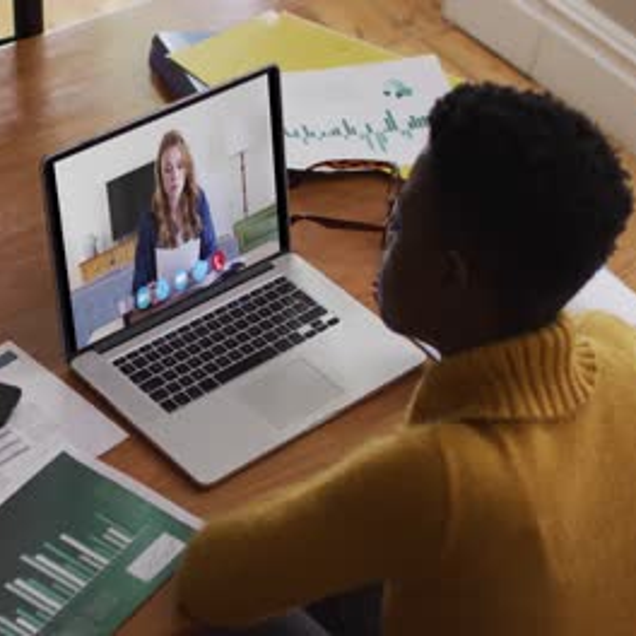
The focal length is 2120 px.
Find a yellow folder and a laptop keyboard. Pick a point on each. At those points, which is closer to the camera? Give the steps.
Yellow folder: at (275, 49), depth ≈ 275.1 cm
Laptop keyboard: at (225, 343), depth ≈ 234.9 cm
Depths: 234.9 < 275.1
Closer: laptop keyboard
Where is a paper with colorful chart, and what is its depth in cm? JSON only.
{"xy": [360, 112], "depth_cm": 268.7}
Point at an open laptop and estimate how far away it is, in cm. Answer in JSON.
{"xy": [205, 285], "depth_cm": 238.8}
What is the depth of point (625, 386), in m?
2.02
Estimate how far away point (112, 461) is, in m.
2.23
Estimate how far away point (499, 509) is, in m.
1.92
